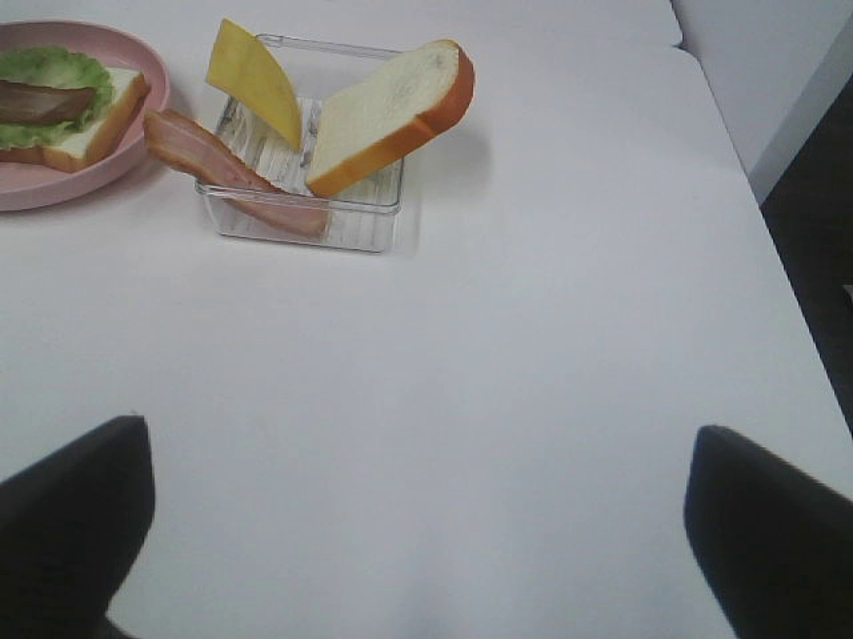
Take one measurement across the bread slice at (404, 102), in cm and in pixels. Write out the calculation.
Physical size ≈ 13.0 cm
Edges: (311, 161), (469, 62)
Apparent size = √((469 - 311)² + (161 - 62)²) = 186 px
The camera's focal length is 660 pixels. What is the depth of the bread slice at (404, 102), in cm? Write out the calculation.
Distance from the camera = focal length · physical size / apparent size = 660 · 13.0 / 186 = 46.1 cm
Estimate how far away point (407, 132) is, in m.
0.433
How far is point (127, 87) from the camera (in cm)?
50.8
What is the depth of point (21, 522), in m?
0.082
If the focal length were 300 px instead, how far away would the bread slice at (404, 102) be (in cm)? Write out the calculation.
Distance from the camera = focal length · physical size / apparent size = 300 · 13.0 / 186 = 21.0 cm
